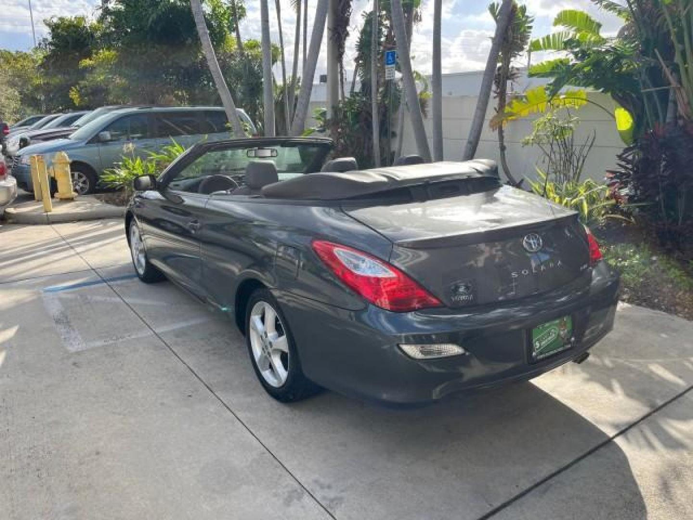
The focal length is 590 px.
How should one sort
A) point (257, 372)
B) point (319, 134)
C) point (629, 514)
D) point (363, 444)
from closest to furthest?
point (629, 514), point (363, 444), point (257, 372), point (319, 134)

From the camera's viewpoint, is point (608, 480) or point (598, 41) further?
point (598, 41)

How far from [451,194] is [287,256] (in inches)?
41.7

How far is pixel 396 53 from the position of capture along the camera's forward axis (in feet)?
32.0

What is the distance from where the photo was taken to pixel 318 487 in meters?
2.68

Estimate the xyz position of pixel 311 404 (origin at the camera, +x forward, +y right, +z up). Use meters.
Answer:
(3.41, -0.20, -0.84)

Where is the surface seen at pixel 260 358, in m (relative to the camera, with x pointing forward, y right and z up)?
(3.54, -0.52, -0.60)

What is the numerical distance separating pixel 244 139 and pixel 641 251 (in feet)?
13.1

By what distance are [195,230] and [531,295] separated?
245 centimetres

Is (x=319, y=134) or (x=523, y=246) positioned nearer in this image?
(x=523, y=246)

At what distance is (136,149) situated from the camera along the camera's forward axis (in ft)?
38.2

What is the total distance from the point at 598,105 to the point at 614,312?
5.87 meters

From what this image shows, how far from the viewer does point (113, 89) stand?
22641 millimetres

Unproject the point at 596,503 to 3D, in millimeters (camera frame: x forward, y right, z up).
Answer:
(2562, 1095, -1067)

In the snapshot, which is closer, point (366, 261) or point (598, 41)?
point (366, 261)

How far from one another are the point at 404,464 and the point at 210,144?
9.66ft

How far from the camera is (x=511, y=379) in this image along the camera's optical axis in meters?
2.76

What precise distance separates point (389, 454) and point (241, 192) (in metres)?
2.04

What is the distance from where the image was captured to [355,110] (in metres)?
12.3

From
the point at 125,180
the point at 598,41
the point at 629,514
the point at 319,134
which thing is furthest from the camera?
the point at 319,134

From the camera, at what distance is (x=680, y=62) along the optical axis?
6.09 m

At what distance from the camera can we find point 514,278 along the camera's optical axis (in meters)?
2.81

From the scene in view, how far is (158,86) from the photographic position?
21.6 meters
